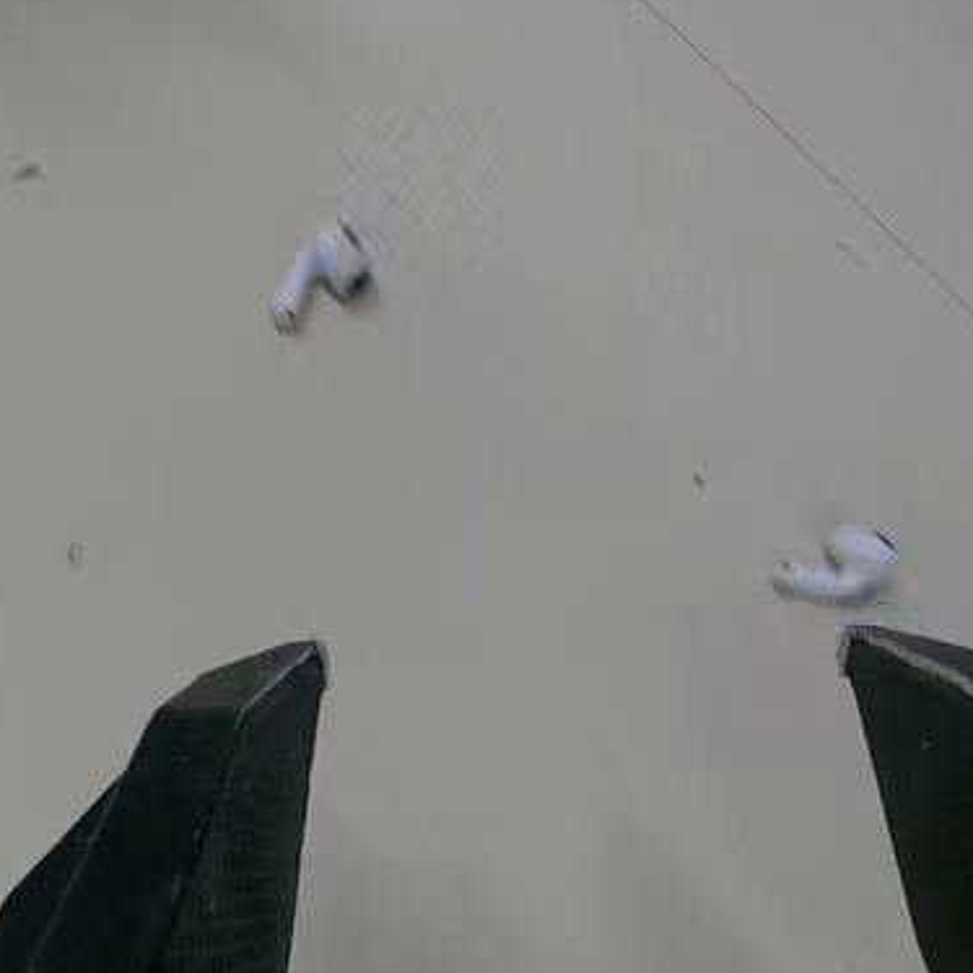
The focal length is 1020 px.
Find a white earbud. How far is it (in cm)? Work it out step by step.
Location: (333, 263)
Opposite edges: (272, 298), (365, 251)
Apparent span = sqrt((365 - 272)^2 + (298 - 251)^2) = 104 px
True span ≈ 2.5 cm
Distance from the camera = focal length * true span / apparent span = 1020 * 2.5 / 104 = 24.5 cm
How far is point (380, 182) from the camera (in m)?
0.273
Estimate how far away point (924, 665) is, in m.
0.086
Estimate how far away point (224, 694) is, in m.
0.083
